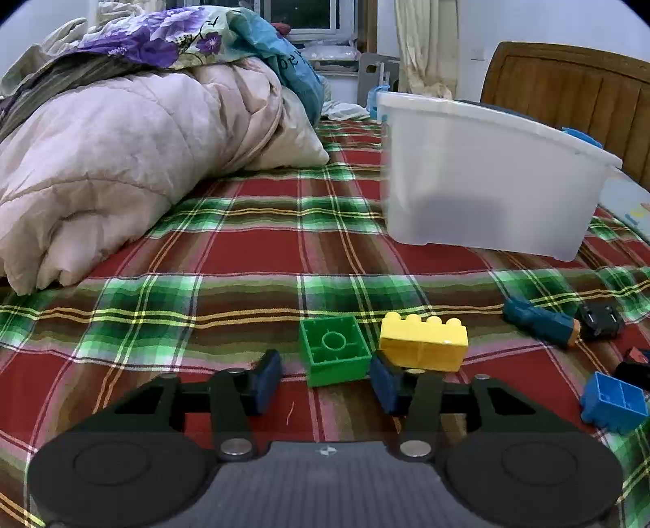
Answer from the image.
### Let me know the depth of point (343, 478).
It's 5.1 centimeters away.

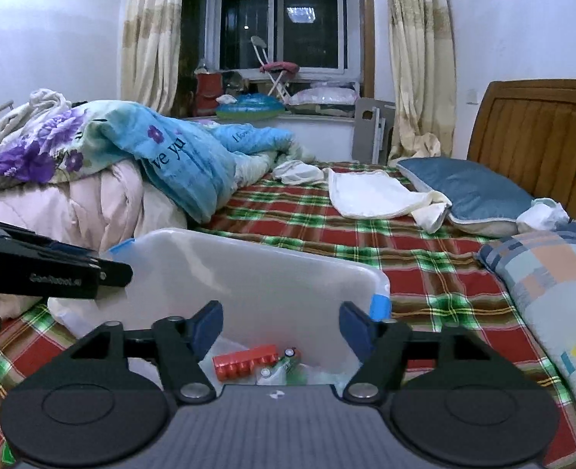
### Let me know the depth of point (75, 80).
It's 143.4 centimeters away.

